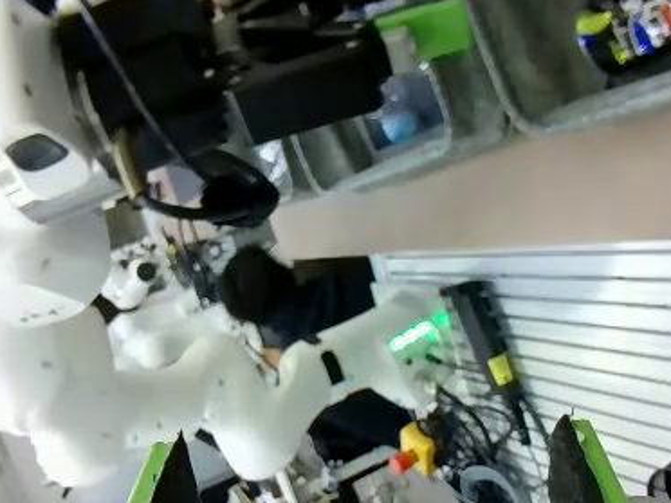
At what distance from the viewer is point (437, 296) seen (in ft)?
3.394

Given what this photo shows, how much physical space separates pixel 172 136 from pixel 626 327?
587 millimetres

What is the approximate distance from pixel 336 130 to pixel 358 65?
0.496m

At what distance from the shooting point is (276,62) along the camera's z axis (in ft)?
0.909

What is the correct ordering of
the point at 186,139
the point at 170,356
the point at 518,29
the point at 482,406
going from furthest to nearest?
the point at 170,356 > the point at 482,406 > the point at 518,29 > the point at 186,139

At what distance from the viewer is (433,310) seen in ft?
3.470

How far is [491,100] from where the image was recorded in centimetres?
51.6

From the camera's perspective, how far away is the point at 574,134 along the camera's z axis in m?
0.484

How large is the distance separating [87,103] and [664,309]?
0.592 meters

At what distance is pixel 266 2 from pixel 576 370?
65.2 cm

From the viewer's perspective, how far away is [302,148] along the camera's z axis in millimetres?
752

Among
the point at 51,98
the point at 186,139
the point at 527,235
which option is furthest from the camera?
the point at 527,235

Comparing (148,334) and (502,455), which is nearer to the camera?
(502,455)

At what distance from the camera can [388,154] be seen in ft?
2.392

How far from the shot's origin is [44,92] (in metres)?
0.243

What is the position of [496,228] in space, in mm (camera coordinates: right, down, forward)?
(152, -23, 613)

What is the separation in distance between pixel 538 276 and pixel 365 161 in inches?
10.54

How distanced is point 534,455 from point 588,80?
25.81 inches

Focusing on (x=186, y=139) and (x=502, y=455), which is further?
(x=502, y=455)

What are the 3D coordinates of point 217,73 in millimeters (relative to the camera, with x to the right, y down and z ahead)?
(-51, -78, 279)

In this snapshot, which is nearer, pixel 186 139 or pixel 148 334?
pixel 186 139

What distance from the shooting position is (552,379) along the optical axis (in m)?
0.843

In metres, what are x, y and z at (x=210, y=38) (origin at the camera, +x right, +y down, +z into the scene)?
(-0.056, -0.096, 0.284)
